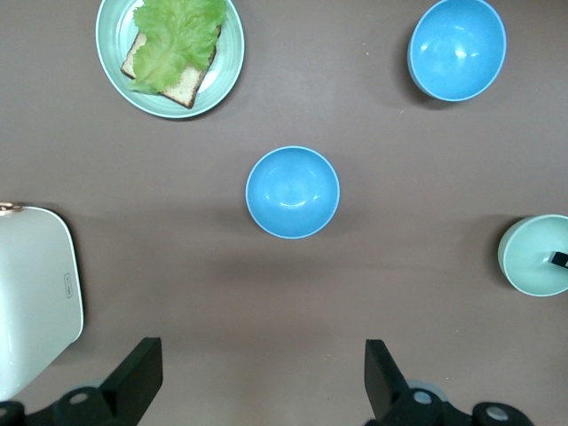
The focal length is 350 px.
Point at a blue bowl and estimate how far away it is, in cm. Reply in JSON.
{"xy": [293, 184], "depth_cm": 53.3}
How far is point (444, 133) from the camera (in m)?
0.540
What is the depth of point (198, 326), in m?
0.584
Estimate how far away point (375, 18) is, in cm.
50.0
